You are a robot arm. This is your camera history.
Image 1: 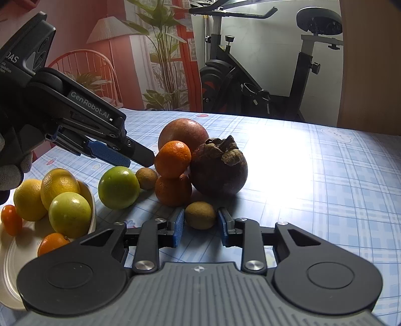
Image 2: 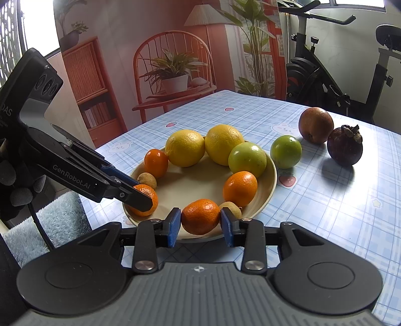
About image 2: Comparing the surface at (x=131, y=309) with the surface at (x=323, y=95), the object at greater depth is the surface at (x=323, y=95).
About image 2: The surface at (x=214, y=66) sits 0.902 metres from the camera.
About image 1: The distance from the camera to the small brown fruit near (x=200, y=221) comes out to 0.151 metres.
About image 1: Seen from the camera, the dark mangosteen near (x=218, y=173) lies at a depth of 0.164 metres.
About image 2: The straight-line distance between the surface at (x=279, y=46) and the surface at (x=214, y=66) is 0.461 metres.
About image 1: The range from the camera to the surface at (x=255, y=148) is 0.266 metres.
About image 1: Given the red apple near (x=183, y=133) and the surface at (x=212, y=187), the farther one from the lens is the red apple near (x=183, y=133).
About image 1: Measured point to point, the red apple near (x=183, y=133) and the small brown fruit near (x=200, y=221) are 0.106 metres apart.
